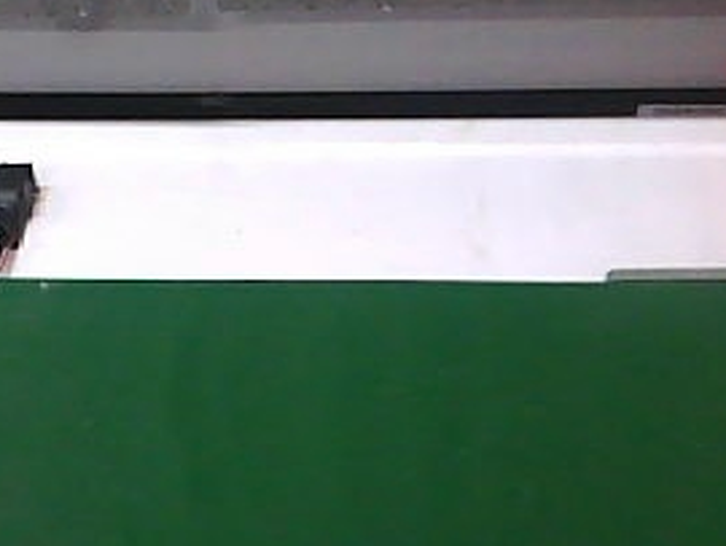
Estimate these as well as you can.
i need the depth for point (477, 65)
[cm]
About 56.6 centimeters
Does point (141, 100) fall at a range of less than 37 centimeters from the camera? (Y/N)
N
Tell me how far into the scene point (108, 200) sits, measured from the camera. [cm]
About 54.7 centimeters
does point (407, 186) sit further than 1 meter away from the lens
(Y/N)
N
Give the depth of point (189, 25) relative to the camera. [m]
About 0.552 meters
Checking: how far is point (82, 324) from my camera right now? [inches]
About 15.4 inches
